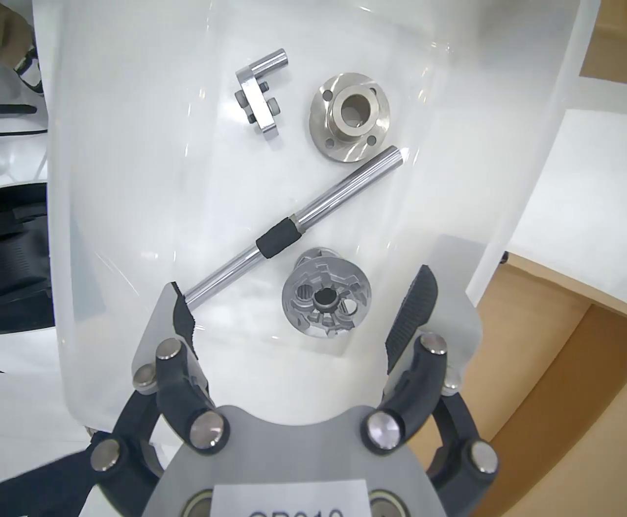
pixel x=210, y=414 camera distance:
5.8 cm
pin position in the image:
x=259, y=97
round flange in view:
true
pixel x=371, y=344 depth (from camera):
23.3 cm
